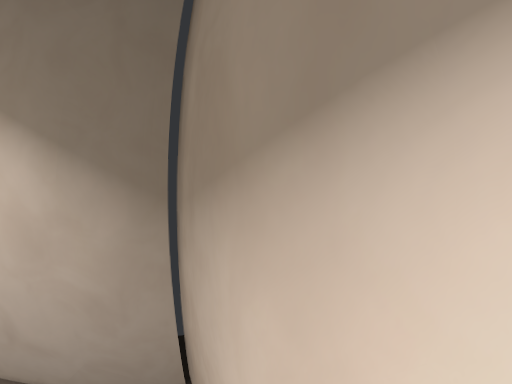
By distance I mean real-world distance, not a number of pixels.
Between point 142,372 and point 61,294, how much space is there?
80.0 cm

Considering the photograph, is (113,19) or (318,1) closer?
(318,1)

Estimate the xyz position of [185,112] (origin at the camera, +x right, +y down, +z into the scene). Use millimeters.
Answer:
(-257, -289, 872)

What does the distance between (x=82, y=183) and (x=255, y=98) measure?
0.986m

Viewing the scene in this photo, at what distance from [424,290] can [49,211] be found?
126.6 centimetres

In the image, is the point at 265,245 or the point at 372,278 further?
the point at 265,245

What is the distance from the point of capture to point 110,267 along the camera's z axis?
105.3cm

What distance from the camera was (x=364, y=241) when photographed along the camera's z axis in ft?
0.403

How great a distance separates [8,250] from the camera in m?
0.811

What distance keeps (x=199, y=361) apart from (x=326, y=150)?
1.001 m

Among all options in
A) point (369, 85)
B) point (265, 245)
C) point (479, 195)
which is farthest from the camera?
point (265, 245)

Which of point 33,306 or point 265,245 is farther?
point 33,306

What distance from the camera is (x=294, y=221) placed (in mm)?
190

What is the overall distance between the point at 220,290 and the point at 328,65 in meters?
0.387

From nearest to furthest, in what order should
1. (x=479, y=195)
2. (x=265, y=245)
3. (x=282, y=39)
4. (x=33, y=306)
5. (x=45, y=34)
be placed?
1. (x=479, y=195)
2. (x=282, y=39)
3. (x=265, y=245)
4. (x=45, y=34)
5. (x=33, y=306)

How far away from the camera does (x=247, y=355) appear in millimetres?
297

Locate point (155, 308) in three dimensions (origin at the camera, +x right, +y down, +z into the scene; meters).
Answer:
(-0.543, 0.630, 1.204)

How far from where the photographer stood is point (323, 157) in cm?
15.5

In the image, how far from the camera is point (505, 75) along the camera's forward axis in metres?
0.050

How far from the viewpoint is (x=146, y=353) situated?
1.269 meters

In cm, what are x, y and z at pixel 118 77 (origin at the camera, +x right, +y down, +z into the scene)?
(-55.2, -46.0, 84.8)

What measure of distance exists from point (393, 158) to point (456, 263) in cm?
5.5

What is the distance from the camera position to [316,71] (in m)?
0.156
